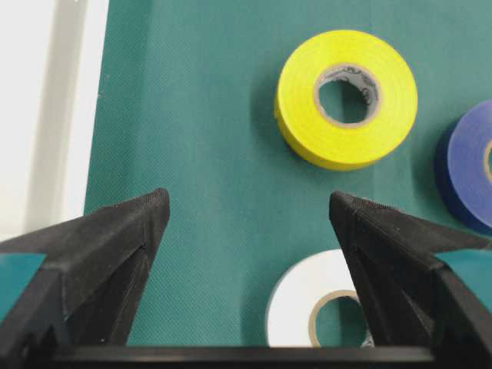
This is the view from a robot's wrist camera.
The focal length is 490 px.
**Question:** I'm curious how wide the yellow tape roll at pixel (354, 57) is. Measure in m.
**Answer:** That'd be about 0.077m.

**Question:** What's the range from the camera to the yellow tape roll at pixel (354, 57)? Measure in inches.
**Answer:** About 10.3in from the camera.

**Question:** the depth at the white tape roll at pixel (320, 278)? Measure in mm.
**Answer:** The camera is 239mm from the white tape roll at pixel (320, 278).

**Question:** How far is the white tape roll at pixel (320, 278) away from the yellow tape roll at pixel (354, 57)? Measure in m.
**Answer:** Roughly 0.118m in a straight line.

